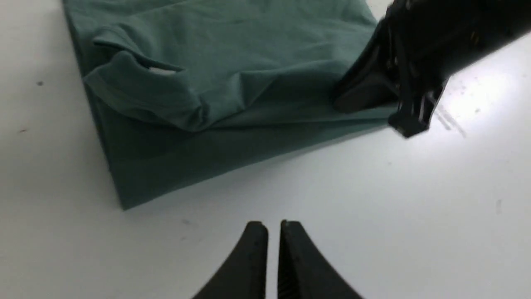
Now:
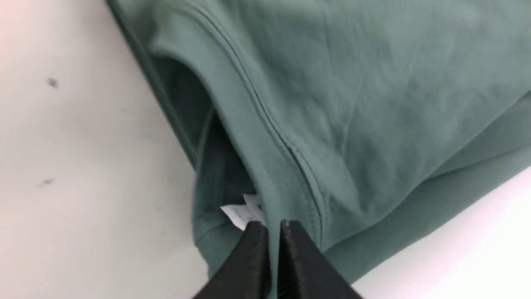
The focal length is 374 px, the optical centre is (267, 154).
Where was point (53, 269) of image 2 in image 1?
[20, 180]
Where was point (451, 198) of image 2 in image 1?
[273, 153]
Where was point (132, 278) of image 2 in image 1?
[68, 190]
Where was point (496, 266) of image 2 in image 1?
[315, 204]
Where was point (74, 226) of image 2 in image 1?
[37, 158]
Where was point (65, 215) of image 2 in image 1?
[32, 151]
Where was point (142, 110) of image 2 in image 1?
[87, 100]
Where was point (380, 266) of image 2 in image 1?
[234, 197]
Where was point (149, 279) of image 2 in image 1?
[79, 191]
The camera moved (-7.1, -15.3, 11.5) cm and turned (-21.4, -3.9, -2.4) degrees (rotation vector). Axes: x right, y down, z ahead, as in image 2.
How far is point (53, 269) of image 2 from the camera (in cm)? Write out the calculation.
Match in image 1: (20, 180)
Lens distortion: small
Without the rotation = (20, 180) rotated by (21.4, 3.9, 2.4) degrees = (46, 28)
Shift in y = 28 - 269 = -241 px
Pixels from centre = 28 - 154 = -126 px
Depth = (focal length * move down - pixels from centre * move ahead) / shift = (374 * (-15.3) - (-126) * 11.5) / (-241) = (-5722.2 - (-1449)) / (-241) = -4273.2 / (-241) = 17.7 cm
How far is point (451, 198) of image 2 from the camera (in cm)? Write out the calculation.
Match in image 1: (273, 153)
Lens distortion: small
Without the rotation = (273, 153) rotated by (21.4, 3.9, 2.4) degrees = (303, 7)
Shift in y = 7 - 198 = -191 px
Pixels from centre = 7 - 154 = -147 px
Depth = (focal length * move down - pixels from centre * move ahead) / shift = (374 * (-15.3) - (-147) * 11.5) / (-191) = (-5722.2 - (-1690.5)) / (-191) = -4031.7 / (-191) = 21.1 cm
